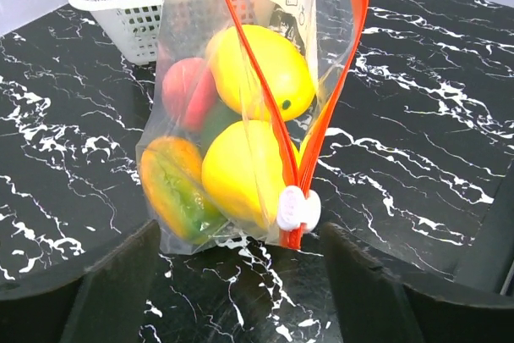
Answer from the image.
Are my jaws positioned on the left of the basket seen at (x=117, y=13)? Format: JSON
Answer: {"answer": false}
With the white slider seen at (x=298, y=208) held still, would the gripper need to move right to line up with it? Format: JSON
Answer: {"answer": true}
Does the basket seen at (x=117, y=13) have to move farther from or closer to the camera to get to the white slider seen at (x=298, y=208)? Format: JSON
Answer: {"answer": "closer"}
